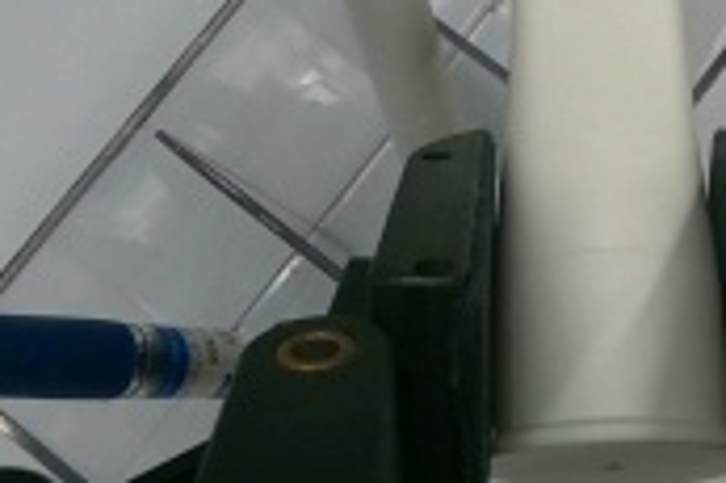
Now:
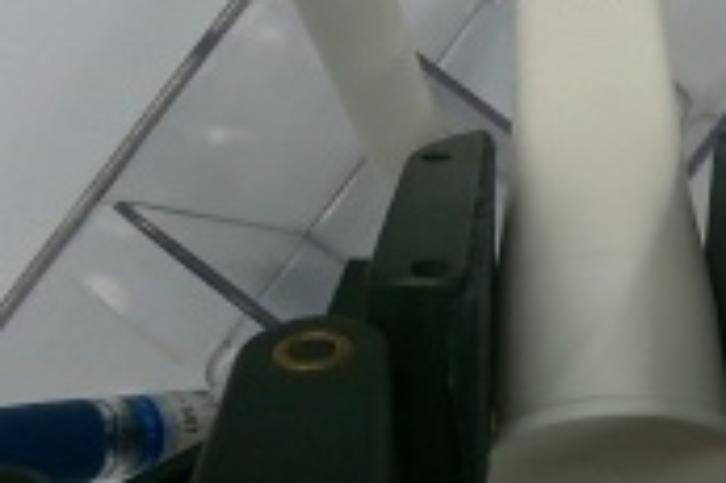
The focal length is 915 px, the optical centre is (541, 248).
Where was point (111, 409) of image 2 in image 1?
[142, 334]
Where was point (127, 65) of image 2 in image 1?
[148, 66]
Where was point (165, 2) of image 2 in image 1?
[185, 8]
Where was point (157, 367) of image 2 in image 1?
hidden
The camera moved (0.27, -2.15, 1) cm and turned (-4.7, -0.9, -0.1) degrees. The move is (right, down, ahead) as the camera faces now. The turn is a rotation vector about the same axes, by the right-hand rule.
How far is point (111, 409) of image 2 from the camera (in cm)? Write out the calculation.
Same point in image 1: (142, 334)
Lens distortion: small
Corrected for the turn = (142, 334) rotated by (4.7, 0.9, 0.1) degrees = (161, 258)
Disparity in y = 258 - 409 = -151 px
Pixels from centre = 258 - 248 = 10 px
Depth = (focal length * move down - pixels from centre * move ahead) / disparity = (915 * (-2.15) - 10 * 1) / (-151) = (-1967.25 - 10) / (-151) = -1977.25 / (-151) = 13.1 cm
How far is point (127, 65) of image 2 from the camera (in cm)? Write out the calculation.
Same point in image 1: (148, 66)
Lens distortion: small
Corrected for the turn = (148, 66) rotated by (4.7, 0.9, 0.1) degrees = (158, -13)
Disparity in y = -13 - 65 = -78 px
Pixels from centre = -13 - 248 = -261 px
Depth = (focal length * move down - pixels from centre * move ahead) / disparity = (915 * (-2.15) - (-261) * 1) / (-78) = (-1967.25 - (-261)) / (-78) = -1706.25 / (-78) = 21.9 cm
